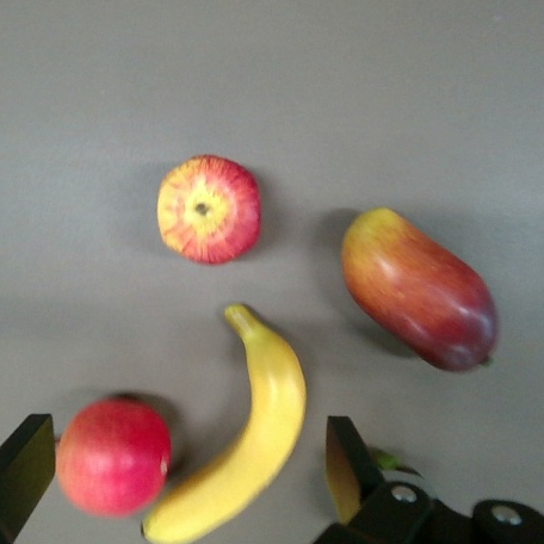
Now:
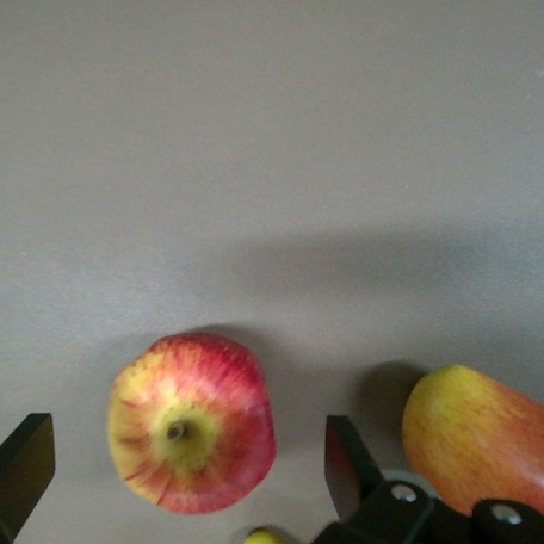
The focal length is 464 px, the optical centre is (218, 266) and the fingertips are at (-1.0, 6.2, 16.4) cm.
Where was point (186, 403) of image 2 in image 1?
[210, 191]
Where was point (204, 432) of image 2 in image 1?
[218, 211]
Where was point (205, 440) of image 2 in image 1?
[218, 216]
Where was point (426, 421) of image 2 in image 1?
[356, 236]
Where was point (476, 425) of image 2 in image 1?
[385, 238]
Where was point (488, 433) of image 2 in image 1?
[390, 243]
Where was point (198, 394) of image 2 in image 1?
[218, 187]
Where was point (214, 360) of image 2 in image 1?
[231, 169]
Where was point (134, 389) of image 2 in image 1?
[179, 177]
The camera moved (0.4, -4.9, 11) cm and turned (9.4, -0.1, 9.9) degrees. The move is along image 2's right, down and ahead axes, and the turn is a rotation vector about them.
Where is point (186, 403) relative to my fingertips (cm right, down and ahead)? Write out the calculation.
Match in image 1: (210, 191)
Lens distortion: small
With the camera's turn undone = (210, 191) rotated by (-9.4, 0.1, -9.9) degrees = (205, 270)
Disparity in y = 270 − 403 = -133 px
Pixels from centre = 270 − 266 = 4 px
Depth = (focal length × move down − pixels from centre × move ahead) / disparity = (464 × (-4.9) − 4 × 11) / (-133) = (-2273.6 − 44) / (-133) = -2317.6 / (-133) = 17.4 cm
Right of the camera = (x − centre x) × depth / focal length = (186 − 218) × 17.4 / 464 = -1.2 cm
Down from the camera = (y − centre y) × depth / focal length = (403 − 266) × 17.4 / 464 = 5.1 cm
From the fingertips = (right, down, depth) − fingertips = (-1.2, 5.1, 17.4) − (-1.0, 6.2, 16.4) = (-0.2, -1.1, 1.0) cm
Between the fingers? maybe
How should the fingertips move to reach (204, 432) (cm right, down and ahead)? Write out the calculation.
Match in image 1: (218, 211)
Lens distortion: small
With the camera's turn undone = (218, 211) rotated by (-9.4, 0.1, -9.9) degrees = (216, 288)
Disparity in y = 288 − 432 = -144 px
Pixels from centre = 288 − 266 = 22 px
Depth = (focal length × move down − pixels from centre × move ahead) / disparity = (464 × (-4.9) − 22 × 11) / (-144) = (-2273.6 − 242) / (-144) = -2515.6 / (-144) = 17.5 cm
Right of the camera = (x − centre x) × depth / focal length = (204 − 218) × 17.5 / 464 = -0.5 cm
Down from the camera = (y − centre y) × depth / focal length = (432 − 266) × 17.5 / 464 = 6.3 cm
From the fingertips = (right, down, depth) − fingertips = (-0.5, 6.3, 17.5) − (-1.0, 6.2, 16.4) = (0.5, 0.1, 1.1) cm
Between the fingers? maybe
